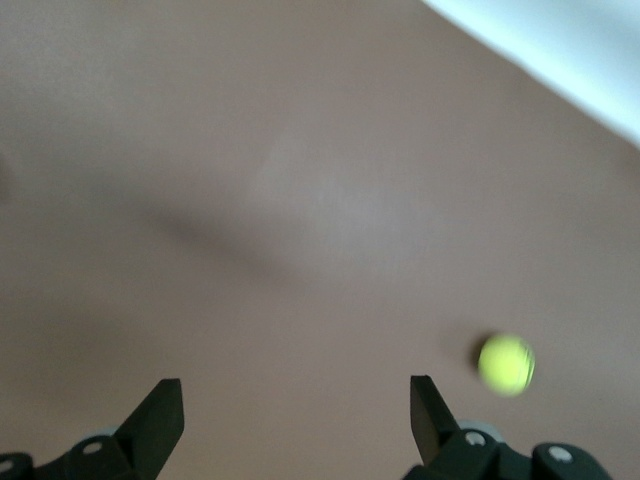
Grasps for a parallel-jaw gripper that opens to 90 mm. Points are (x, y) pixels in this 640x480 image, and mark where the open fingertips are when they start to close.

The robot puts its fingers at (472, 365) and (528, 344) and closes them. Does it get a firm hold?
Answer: Yes

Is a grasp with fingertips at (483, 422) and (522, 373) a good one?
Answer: No

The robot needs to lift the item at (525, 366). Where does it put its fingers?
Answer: [[482, 387], [521, 336]]

